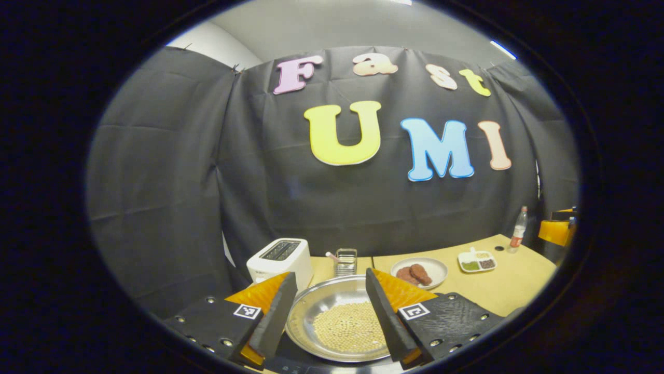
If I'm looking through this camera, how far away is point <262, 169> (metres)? 0.708 m.
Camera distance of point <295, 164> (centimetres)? 68.7 cm.
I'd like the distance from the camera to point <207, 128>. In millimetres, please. 648 mm.
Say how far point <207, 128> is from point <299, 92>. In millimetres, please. 538 mm.
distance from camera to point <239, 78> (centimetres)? 73.1 cm.
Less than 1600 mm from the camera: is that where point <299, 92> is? Yes.
